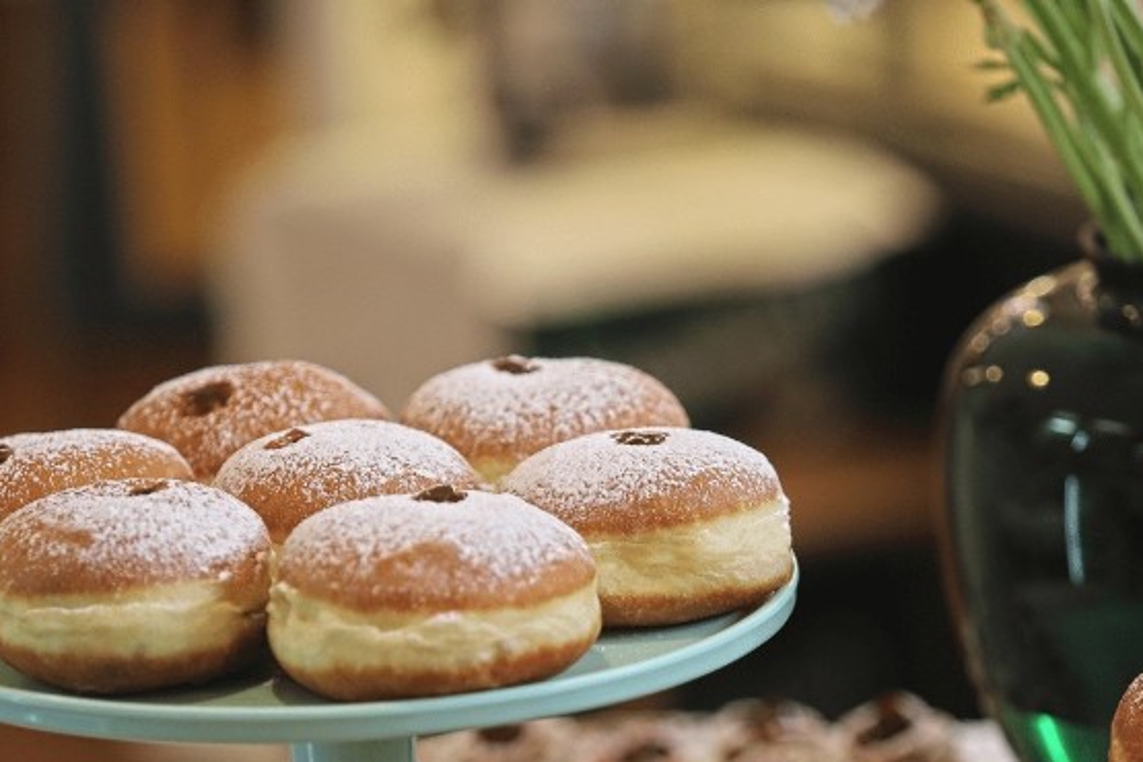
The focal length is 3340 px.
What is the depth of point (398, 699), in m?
0.904
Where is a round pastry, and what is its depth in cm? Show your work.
Position in the image: (431, 596)
Edge pixels: (270, 608), (592, 583)
Size in pixels = sqrt((592 - 270)^2 + (608 - 583)^2) = 323 px
Physical size: about 8.7 cm
Depth = focal length * physical size / size in pixels = 3340 * 8.7 / 323 = 90.0 cm
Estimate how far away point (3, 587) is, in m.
0.928
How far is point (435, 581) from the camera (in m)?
0.897
